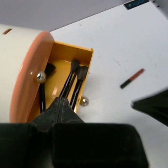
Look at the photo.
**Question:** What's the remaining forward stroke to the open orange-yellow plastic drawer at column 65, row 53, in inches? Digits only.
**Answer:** 7.6

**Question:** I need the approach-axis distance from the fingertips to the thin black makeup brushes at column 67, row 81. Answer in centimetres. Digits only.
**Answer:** 14.6

